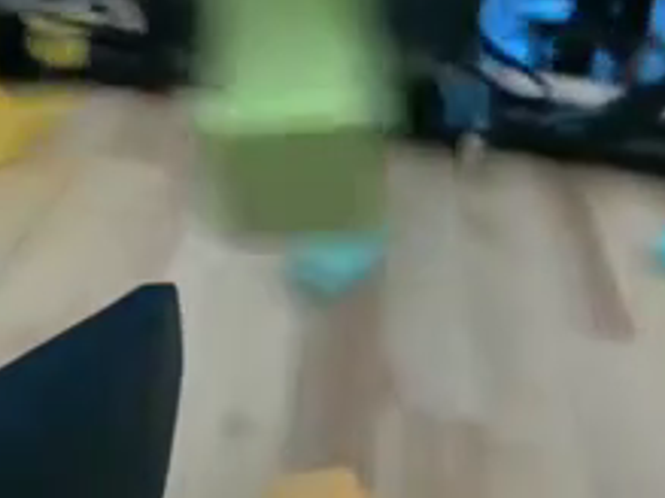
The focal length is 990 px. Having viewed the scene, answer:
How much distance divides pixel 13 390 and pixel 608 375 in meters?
0.428

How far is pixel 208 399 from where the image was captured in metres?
0.415

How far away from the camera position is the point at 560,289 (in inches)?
21.10

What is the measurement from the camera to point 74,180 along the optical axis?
1.823 ft

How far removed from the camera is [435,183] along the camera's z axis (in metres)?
0.630

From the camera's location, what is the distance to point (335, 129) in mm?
189

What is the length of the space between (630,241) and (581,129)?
117 mm

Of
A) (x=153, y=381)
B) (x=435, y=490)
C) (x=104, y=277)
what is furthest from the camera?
(x=104, y=277)

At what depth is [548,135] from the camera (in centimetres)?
68.5

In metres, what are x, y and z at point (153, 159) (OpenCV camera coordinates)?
(-0.108, -0.055, 0.594)

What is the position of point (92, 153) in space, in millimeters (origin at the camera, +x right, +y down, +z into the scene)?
(-144, -58, 589)

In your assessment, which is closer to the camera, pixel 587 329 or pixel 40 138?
pixel 587 329

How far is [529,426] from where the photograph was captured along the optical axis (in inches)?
17.08

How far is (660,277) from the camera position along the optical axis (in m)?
0.567

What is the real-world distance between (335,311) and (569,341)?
0.387ft

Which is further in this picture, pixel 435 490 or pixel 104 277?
pixel 104 277

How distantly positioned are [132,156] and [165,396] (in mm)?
509

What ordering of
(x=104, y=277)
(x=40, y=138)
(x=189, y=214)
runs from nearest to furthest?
(x=104, y=277) < (x=189, y=214) < (x=40, y=138)

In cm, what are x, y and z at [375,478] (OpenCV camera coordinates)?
(1.6, 8.8, 39.1)

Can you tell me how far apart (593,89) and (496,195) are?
0.671 feet

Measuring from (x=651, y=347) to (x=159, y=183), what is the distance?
0.284m

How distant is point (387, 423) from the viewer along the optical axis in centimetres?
42.1
